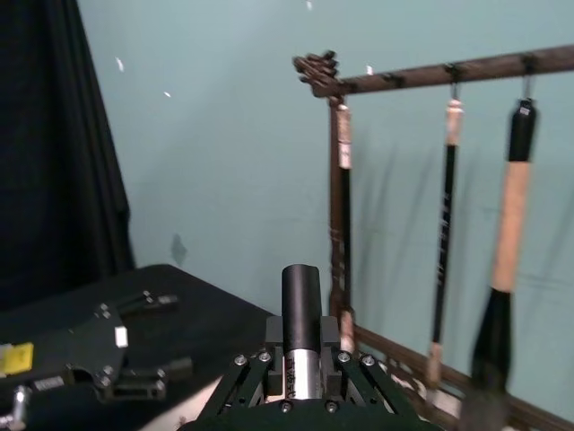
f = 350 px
[request] Please determine whether the surface at [100, 124] is closer to the camera than the surface at [195, 350].
[reply] No
[request] Point to the marker. Don't guess: give "N/A" if it isn't shown.
[reply] [299, 301]
[request] Please determine how far apart the surface at [539, 391] and the surface at [71, 284] are. Tell me briefly.
[reply] Straight line: 104.1 centimetres.
